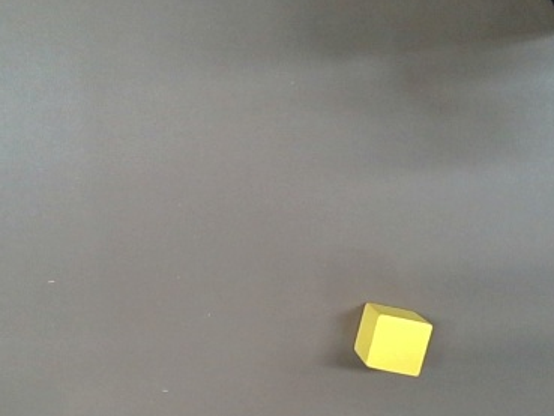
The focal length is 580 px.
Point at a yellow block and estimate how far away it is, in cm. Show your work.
Location: (392, 334)
Edge pixels: (360, 331), (425, 348)
Apparent size = √((425 - 360)² + (348 - 331)²) = 67 px
Real size ≈ 5.8 cm
Distance = focal length · real size / apparent size = 580 · 5.8 / 67 = 50.2 cm
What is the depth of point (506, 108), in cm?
51.7
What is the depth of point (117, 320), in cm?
56.4
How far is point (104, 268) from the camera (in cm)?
55.3
